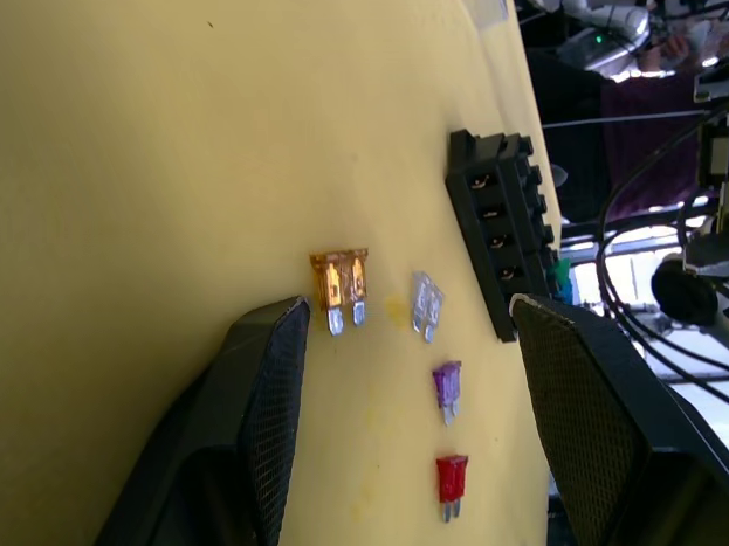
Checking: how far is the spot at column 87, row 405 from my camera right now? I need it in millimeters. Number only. 62
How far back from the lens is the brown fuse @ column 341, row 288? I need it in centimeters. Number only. 10.8
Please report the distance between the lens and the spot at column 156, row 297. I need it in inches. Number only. 2.8
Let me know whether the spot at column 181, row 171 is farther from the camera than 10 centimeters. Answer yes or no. No
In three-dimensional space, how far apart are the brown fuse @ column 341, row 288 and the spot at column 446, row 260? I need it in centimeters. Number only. 8.2
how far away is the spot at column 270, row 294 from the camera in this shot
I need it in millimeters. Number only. 90
